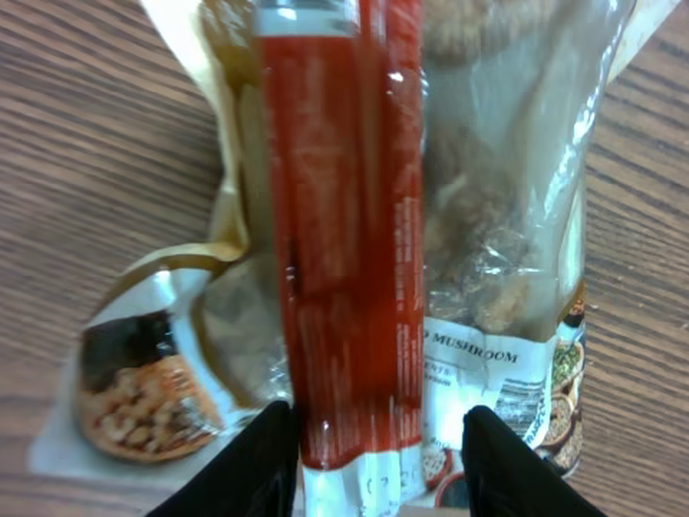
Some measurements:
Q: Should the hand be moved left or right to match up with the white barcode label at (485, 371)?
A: right
